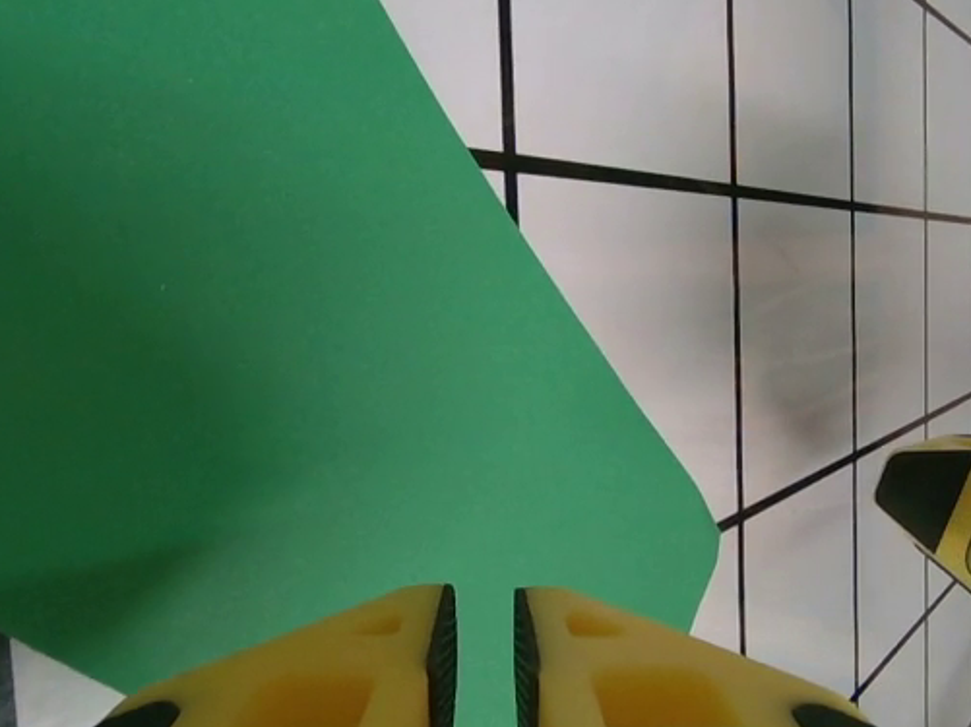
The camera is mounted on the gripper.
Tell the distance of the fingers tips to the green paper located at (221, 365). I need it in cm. 5.4 cm
